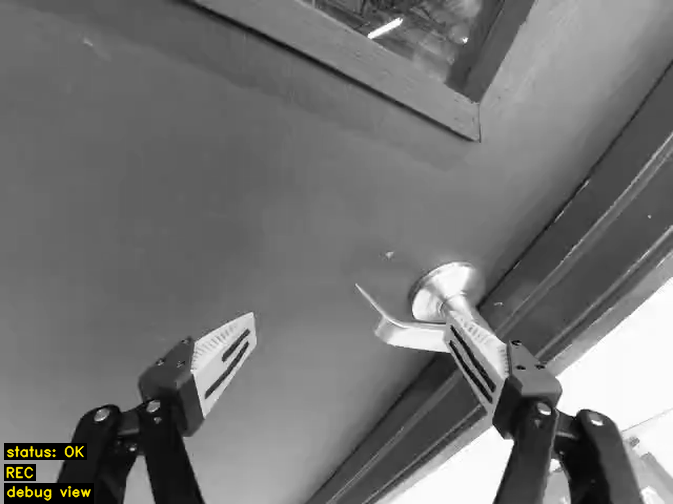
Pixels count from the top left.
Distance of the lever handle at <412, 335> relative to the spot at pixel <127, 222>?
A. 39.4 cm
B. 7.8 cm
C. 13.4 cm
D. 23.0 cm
D.

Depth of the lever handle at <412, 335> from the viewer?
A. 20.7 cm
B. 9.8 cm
A.

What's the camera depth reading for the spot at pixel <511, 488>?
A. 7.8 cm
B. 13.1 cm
A.

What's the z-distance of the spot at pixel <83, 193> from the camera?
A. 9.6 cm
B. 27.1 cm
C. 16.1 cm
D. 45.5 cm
C.

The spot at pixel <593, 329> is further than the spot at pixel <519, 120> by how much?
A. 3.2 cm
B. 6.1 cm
A.

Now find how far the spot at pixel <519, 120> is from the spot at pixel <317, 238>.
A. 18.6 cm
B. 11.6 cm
A.

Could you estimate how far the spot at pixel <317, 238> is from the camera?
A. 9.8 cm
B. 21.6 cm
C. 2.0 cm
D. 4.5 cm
B.

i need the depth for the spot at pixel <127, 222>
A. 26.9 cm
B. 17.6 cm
B.

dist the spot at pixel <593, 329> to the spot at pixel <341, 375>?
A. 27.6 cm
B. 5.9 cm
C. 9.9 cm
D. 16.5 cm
A.

